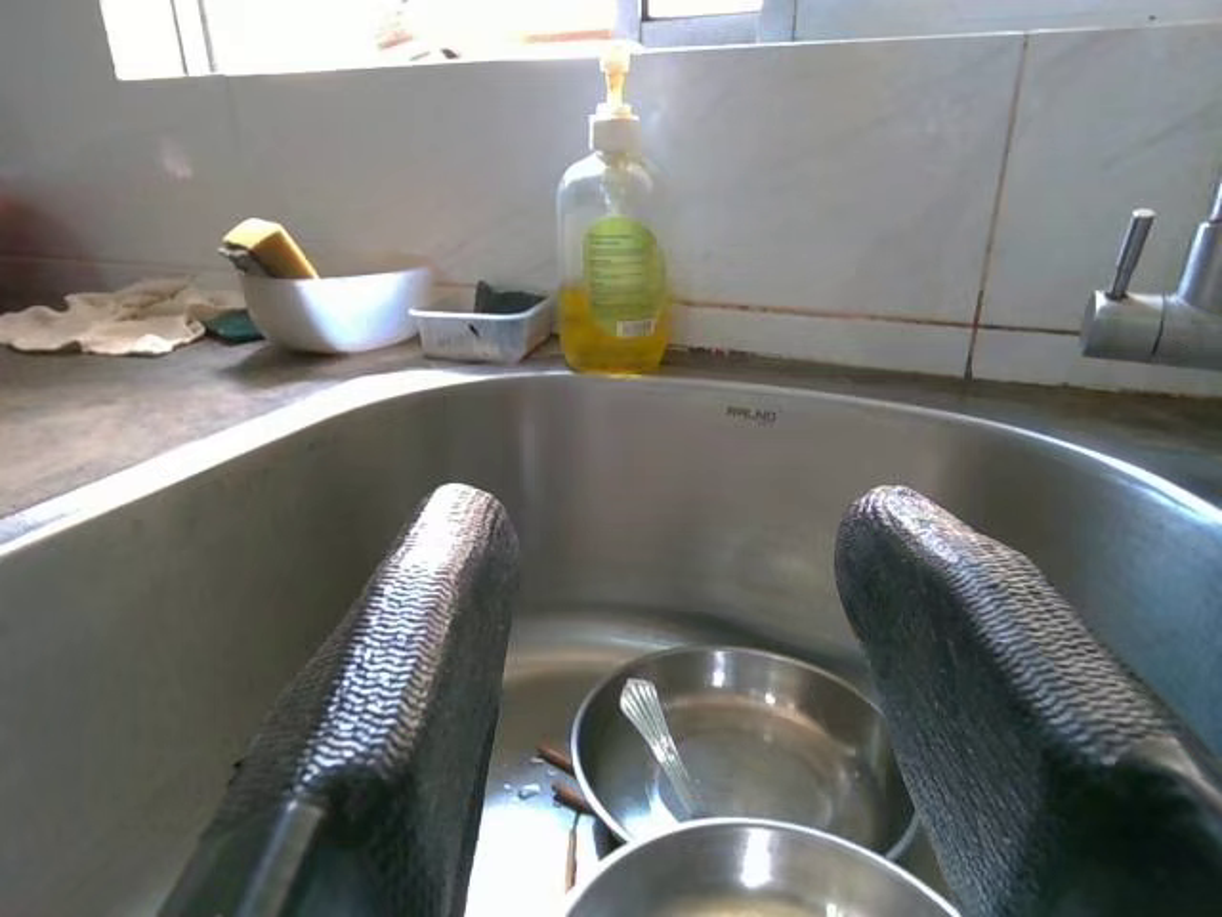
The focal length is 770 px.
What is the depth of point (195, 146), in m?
0.670
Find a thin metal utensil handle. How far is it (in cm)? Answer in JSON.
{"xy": [638, 698], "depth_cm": 37.1}
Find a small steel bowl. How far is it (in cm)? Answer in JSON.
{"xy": [783, 744], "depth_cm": 44.3}
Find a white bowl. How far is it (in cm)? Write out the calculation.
Pixel: (358, 314)
Endpoints: (251, 316), (424, 307)
Apparent span = √((424 − 251)² + (316 − 307)²) = 173 px
True span ≈ 11.9 cm
Depth = focal length × true span / apparent span = 770 × 11.9 / 173 = 53.0 cm
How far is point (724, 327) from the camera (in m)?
0.522
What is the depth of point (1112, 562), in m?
0.349
